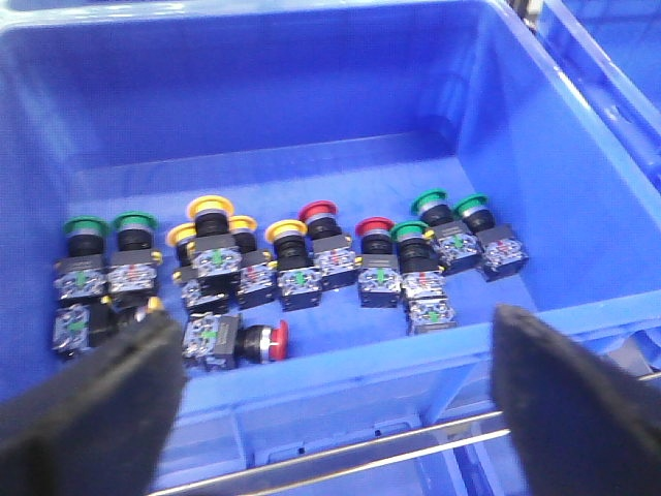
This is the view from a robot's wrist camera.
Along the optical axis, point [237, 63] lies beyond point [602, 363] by 36.4 centimeters.
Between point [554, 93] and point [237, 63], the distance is 26.3 centimeters.
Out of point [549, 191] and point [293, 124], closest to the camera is point [549, 191].
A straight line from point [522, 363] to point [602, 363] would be 1.7 centimeters long.
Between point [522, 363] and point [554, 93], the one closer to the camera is point [522, 363].
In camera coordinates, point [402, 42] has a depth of 47.3 centimeters.
